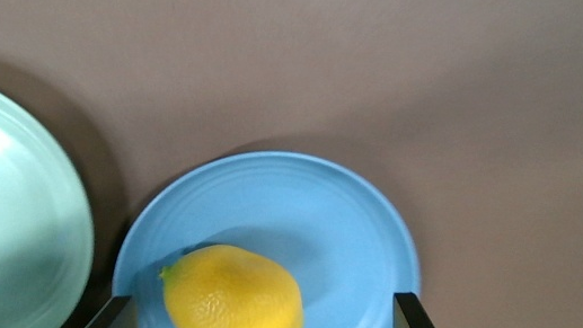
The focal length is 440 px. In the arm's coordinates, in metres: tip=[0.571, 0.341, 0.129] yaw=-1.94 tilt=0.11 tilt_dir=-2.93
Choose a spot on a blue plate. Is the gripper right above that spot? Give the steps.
Blue plate: pixel (293, 207)
Going straight down, the gripper lands at: (264, 190)
Offset right in the image ≈ 0.019 m
Offset up in the image ≈ -0.013 m
Image right, in the arm's axes = (cos(yaw), sin(yaw)) = (cos(-1.94), sin(-1.94)) = (-0.361, -0.933)
Image up, in the arm's axes = (-sin(yaw), cos(yaw)) = (0.933, -0.361)
Move = offset right × image right + offset up × image up = 0.019 × (-0.361, -0.933) + (-0.013) × (0.933, -0.361) = (-0.019, -0.013) m
Target = tip + move = (0.571, 0.341) + (-0.019, -0.013) = (0.552, 0.328) m
Length of the move = √((-0.019)² + (-0.013)²) = 0.023 m
Lined up (within 0.02 m)? 0.023 ≥ 0.02, so no
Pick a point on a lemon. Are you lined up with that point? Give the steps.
Lemon: pixel (232, 302)
Going straight down, the gripper lands at: (264, 190)
Offset right in the image ≈ -0.020 m
Offset up in the image ≈ -0.051 m
Image right, in the arm's axes = (cos(yaw), sin(yaw)) = (cos(-1.94), sin(-1.94)) = (-0.361, -0.933)
Image up, in the arm's axes = (-sin(yaw), cos(yaw)) = (0.933, -0.361)
Move = offset right × image right + offset up × image up = -0.020 × (-0.361, -0.933) + (-0.051) × (0.933, -0.361) = (-0.040, 0.037) m
Target = tip + move = (0.571, 0.341) + (-0.040, 0.037) = (0.531, 0.378) m
Length of the move = √((-0.040)² + 0.037²) = 0.054 m
Lined up (within 0.02 m)? 0.054 ≥ 0.02, so no
